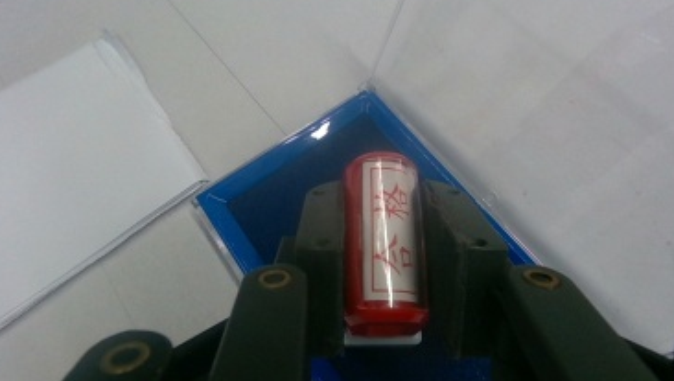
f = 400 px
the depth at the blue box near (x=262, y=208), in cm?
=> Around 14.8 centimetres.
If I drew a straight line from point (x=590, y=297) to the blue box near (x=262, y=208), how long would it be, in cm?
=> About 12.5 centimetres.
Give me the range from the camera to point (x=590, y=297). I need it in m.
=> It's roughly 0.144 metres from the lens.
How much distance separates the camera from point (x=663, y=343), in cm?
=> Point (x=663, y=343) sits about 13.7 centimetres away.
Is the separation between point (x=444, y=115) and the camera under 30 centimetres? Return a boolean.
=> True
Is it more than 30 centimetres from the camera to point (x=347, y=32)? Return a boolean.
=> False
